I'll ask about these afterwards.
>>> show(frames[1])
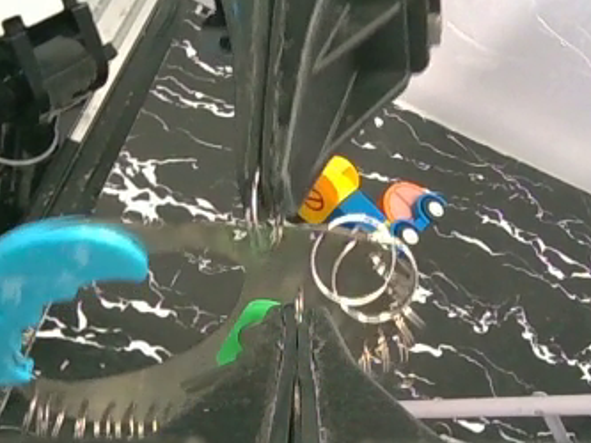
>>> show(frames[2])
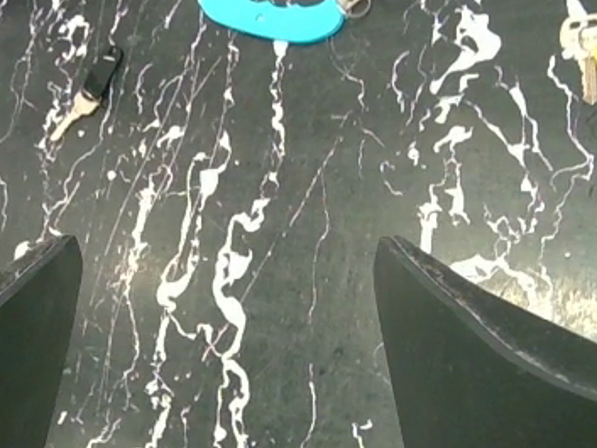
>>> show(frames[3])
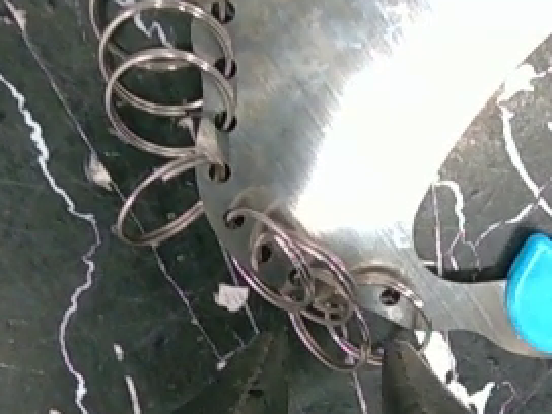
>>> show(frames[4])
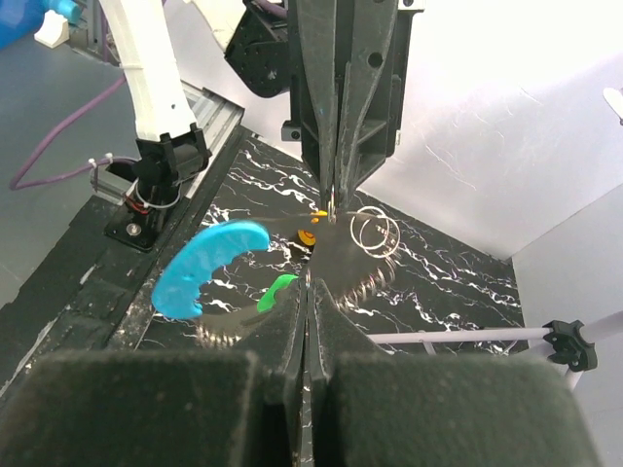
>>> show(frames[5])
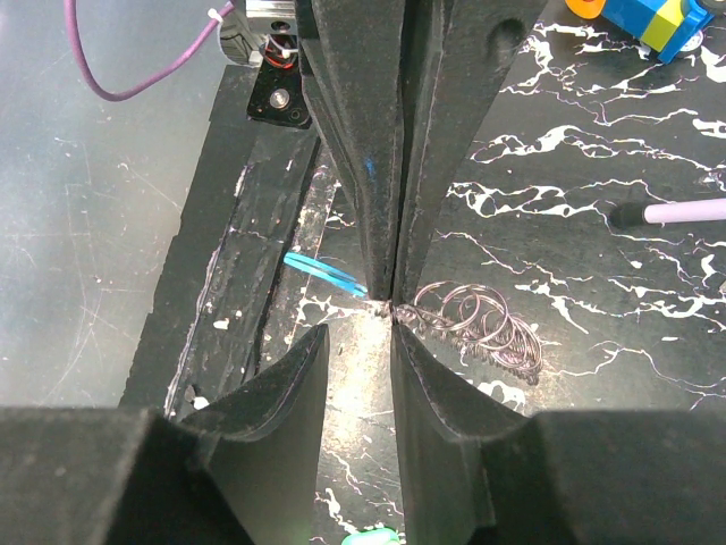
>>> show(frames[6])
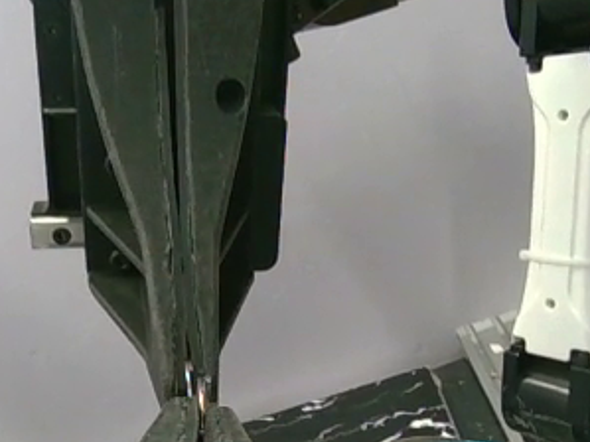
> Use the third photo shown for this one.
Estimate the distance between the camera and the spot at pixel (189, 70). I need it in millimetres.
Approximately 149 mm
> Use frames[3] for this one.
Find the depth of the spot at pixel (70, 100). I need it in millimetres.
Approximately 150 mm
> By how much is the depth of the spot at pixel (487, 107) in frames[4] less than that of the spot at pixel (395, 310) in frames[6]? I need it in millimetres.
146 mm
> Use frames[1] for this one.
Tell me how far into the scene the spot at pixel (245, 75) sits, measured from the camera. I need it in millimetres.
Approximately 166 mm
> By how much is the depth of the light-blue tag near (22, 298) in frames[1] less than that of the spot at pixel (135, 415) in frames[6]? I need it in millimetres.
687 mm
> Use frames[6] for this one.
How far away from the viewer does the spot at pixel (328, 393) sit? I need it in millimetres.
Approximately 849 mm
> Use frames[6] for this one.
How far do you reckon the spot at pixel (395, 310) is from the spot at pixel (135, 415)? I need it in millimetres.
Approximately 321 mm
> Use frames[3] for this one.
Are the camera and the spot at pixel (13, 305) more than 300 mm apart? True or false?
False
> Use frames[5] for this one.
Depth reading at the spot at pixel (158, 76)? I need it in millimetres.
Approximately 466 mm
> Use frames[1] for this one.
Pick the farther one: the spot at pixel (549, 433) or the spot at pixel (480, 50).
The spot at pixel (480, 50)
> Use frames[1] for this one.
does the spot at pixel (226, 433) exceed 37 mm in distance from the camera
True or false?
True
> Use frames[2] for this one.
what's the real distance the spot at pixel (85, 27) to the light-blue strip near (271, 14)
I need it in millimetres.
Approximately 168 mm
